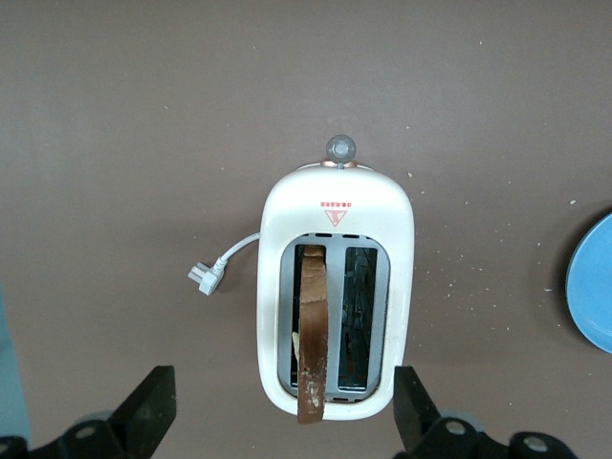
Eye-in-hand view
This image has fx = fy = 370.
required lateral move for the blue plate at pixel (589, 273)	right
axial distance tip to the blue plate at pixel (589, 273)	27.8 centimetres
